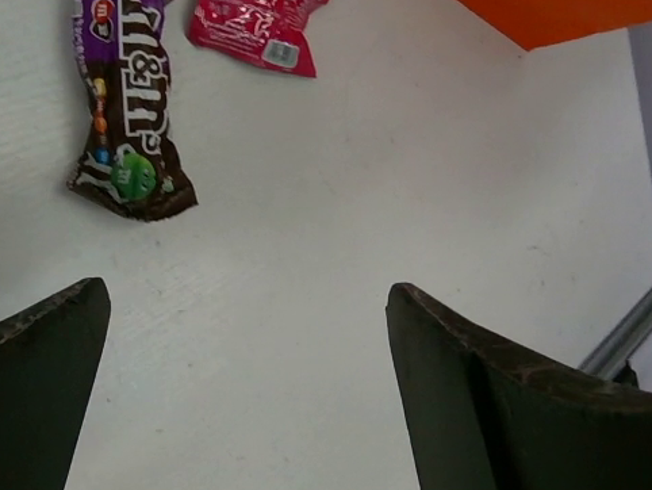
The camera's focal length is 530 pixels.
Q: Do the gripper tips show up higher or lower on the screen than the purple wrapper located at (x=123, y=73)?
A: lower
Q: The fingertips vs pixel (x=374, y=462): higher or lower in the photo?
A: higher
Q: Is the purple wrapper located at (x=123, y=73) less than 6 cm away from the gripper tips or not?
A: no
